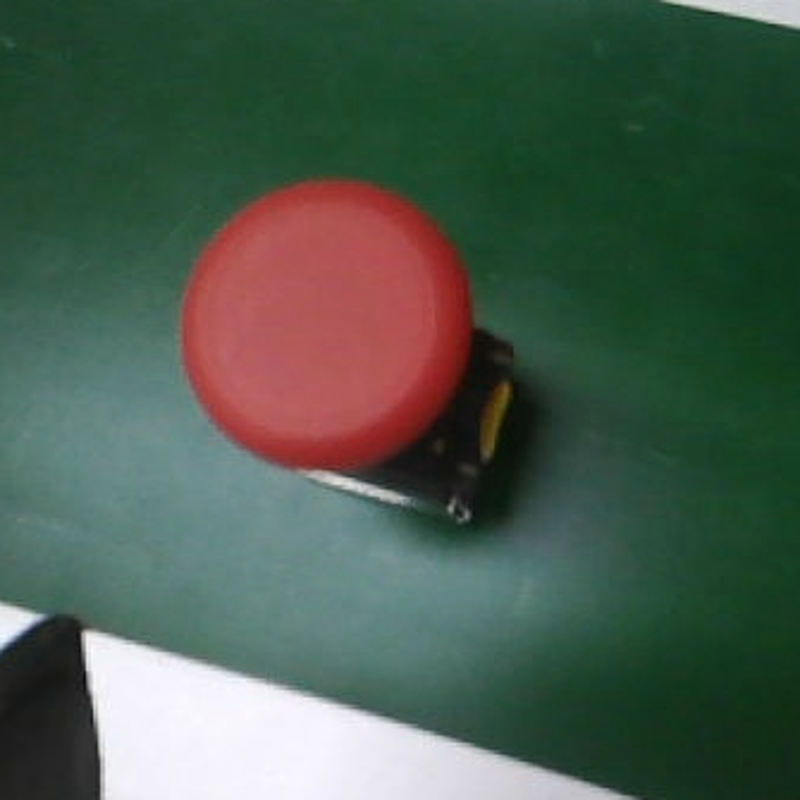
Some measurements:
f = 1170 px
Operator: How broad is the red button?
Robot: 3.9cm
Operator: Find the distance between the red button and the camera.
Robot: 15.6cm
